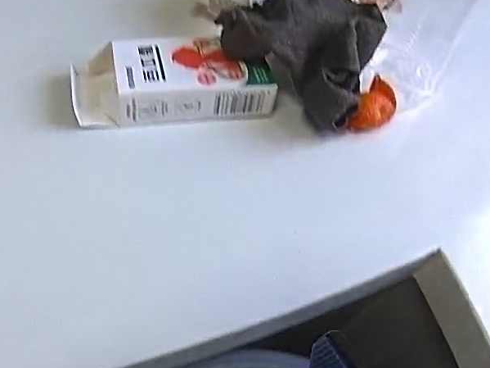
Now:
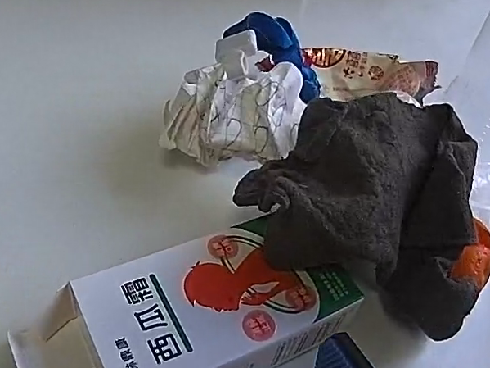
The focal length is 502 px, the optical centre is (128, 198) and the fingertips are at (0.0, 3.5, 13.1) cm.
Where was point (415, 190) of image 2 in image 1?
[328, 36]
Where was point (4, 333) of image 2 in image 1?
[68, 68]
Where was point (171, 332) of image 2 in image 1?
[157, 69]
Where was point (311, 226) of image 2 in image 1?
[243, 29]
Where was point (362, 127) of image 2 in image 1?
out of view
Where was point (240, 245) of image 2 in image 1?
[211, 45]
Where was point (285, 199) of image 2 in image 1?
[234, 16]
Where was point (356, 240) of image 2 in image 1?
[265, 39]
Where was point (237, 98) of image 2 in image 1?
out of view
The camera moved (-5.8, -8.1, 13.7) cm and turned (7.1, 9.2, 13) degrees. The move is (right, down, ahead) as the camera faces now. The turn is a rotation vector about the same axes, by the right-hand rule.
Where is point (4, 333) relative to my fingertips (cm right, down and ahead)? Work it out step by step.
In image 1: (68, 68)
Lens distortion: small
Corrected for the turn = (68, 68) rotated by (-7.1, -9.2, -13) degrees = (-35, 155)
Disparity in y = 155 - 333 = -178 px
Pixels from centre = 155 - 198 = -43 px
Depth = (focal length * move down - pixels from centre * move ahead) / disparity = (502 * (-8.1) - (-43) * 13.7) / (-178) = (-4066.2 - (-589.1)) / (-178) = -3477.1 / (-178) = 19.5 cm
Right of the camera: about -5.1 cm
Down from the camera: about 5.6 cm
Offset = (right, down, depth) - fingertips = (-5.1, 5.6, 19.5) - (0.0, 3.5, 13.1) = (-5.1, 2.1, 6.4) cm
Between the fingers? no
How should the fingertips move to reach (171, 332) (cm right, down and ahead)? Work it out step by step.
In image 1: (157, 69)
Lens distortion: small
Corrected for the turn = (157, 69) rotated by (-7.1, -9.2, -13) degrees = (55, 138)
Disparity in y = 138 - 332 = -194 px
Pixels from centre = 138 - 198 = -60 px
Depth = (focal length * move down - pixels from centre * move ahead) / disparity = (502 * (-8.1) - (-60) * 13.7) / (-194) = (-4066.2 - (-822)) / (-194) = -3244.2 / (-194) = 16.7 cm
Right of the camera = (x - centre x) * depth / focal length = (171 - 128) * 16.7 / 502 = 1.4 cm
Down from the camera = (y - centre y) * depth / focal length = (332 - 198) * 16.7 / 502 = 4.5 cm
Offset = (right, down, depth) - fingertips = (1.4, 4.5, 16.7) - (0.0, 3.5, 13.1) = (1.4, 1.0, 3.6) cm
Between the fingers? no
